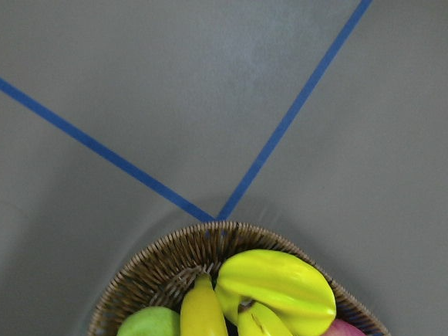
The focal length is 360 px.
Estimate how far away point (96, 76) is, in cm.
34.7
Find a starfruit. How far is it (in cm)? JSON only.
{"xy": [271, 277], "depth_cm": 29.9}
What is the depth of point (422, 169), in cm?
38.8
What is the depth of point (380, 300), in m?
0.376
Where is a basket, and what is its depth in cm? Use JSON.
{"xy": [160, 273], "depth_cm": 32.9}
